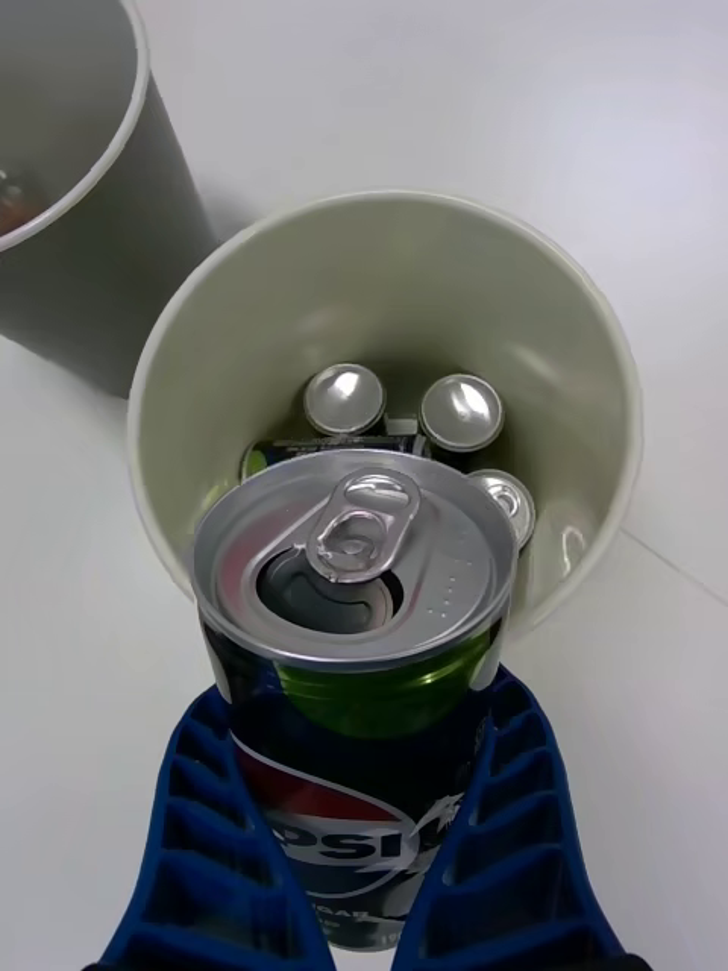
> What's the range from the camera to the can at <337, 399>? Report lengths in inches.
approx. 14.7 inches
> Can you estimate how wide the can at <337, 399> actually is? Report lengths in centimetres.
approx. 5.0 centimetres
